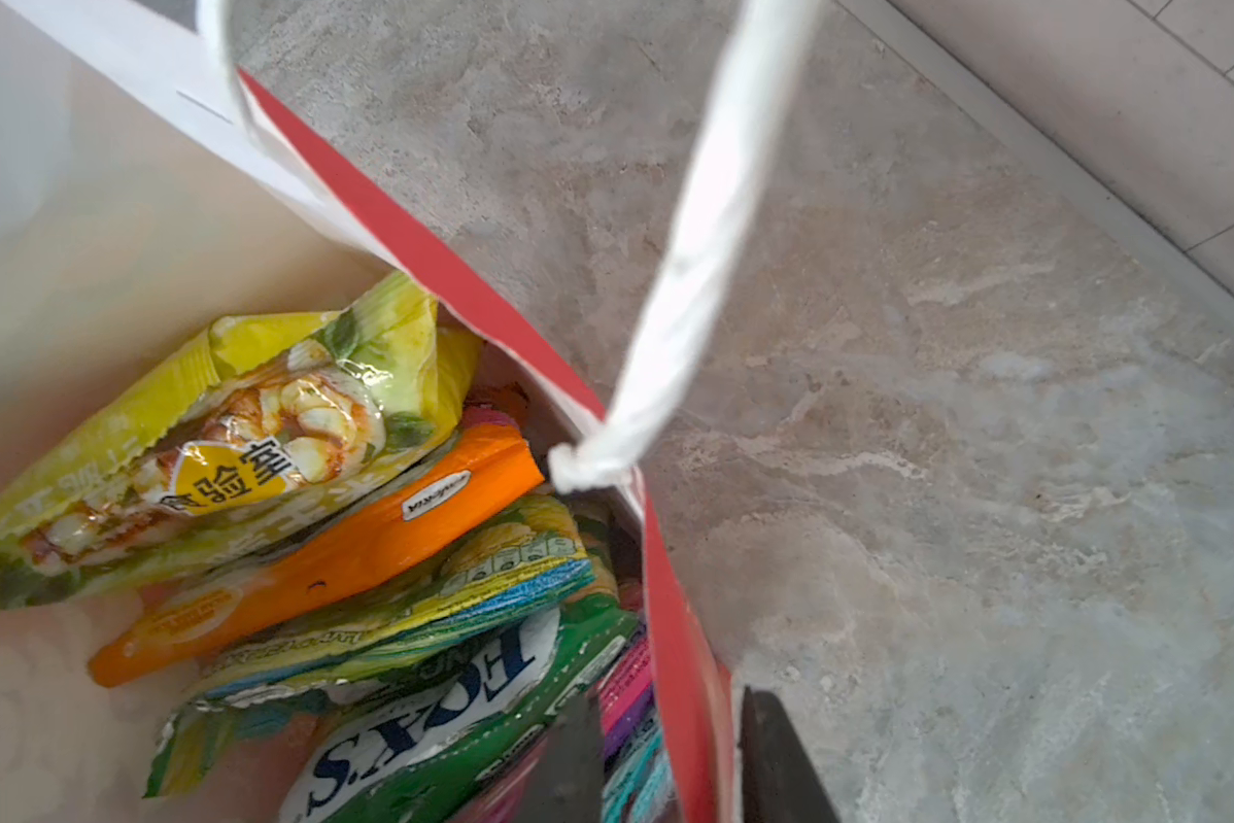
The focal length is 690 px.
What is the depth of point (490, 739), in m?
0.20
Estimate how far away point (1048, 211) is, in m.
0.37
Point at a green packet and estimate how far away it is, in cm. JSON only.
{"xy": [411, 754], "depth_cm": 20.7}
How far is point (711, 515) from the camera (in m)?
0.34
